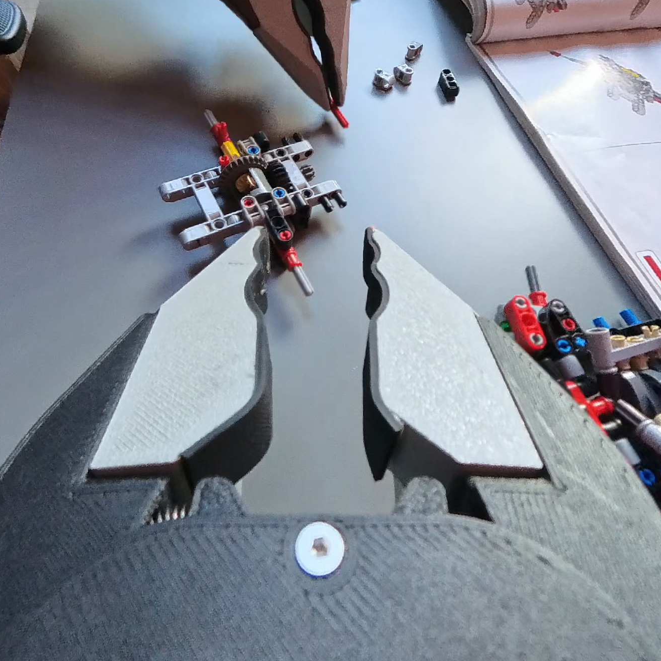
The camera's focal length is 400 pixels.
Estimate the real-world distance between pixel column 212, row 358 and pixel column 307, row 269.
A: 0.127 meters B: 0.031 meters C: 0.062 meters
A
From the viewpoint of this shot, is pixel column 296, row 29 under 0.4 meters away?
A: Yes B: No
A
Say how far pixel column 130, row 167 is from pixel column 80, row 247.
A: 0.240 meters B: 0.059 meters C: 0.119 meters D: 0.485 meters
B
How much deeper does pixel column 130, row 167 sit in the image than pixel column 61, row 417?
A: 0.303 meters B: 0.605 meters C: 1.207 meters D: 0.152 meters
D
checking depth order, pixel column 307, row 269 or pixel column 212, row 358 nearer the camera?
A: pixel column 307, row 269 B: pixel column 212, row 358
B
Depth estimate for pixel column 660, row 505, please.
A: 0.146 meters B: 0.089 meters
A
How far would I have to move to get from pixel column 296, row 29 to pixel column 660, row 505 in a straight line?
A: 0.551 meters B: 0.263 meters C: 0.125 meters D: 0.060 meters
B
